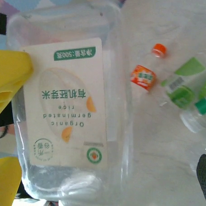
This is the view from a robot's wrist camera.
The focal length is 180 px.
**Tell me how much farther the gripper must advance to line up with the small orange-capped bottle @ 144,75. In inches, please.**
About 11.7 inches.

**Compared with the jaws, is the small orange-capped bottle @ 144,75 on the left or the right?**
Right.

